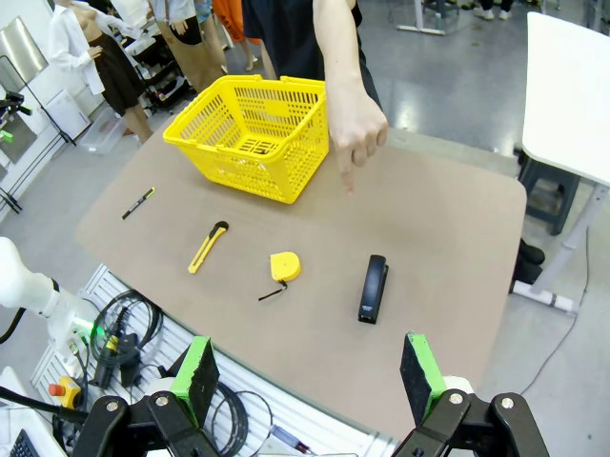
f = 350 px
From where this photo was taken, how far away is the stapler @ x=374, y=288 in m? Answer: 0.58
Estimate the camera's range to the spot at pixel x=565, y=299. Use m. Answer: 1.27
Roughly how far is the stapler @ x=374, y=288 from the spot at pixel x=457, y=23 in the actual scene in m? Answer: 3.64
